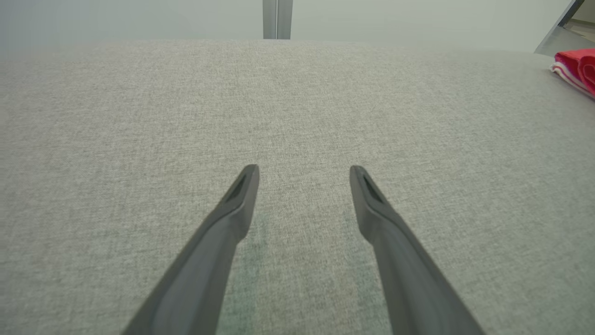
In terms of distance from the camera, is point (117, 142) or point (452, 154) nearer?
point (117, 142)

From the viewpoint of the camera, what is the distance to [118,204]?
0.390 ft

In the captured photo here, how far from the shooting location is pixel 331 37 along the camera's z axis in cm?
62.4

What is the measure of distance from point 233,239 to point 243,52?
0.241 metres

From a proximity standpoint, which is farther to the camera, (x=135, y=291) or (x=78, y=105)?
(x=78, y=105)

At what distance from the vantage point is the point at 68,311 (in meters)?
0.087

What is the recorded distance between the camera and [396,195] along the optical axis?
14.0cm

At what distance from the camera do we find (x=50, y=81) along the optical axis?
0.194 m

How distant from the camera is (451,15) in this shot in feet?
2.122

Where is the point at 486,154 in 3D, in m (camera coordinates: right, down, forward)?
(0.148, -0.003, 0.174)

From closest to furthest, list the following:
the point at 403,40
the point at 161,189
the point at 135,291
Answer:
the point at 135,291
the point at 161,189
the point at 403,40

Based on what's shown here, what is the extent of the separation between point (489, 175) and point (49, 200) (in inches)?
11.02

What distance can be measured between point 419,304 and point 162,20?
2.241ft

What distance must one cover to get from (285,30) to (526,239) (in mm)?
627

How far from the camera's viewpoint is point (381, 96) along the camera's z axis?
0.700 feet

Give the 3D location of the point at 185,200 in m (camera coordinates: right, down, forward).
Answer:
(-0.063, 0.024, 0.124)

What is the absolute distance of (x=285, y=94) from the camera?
201mm

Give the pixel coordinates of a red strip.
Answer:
[578, 70]
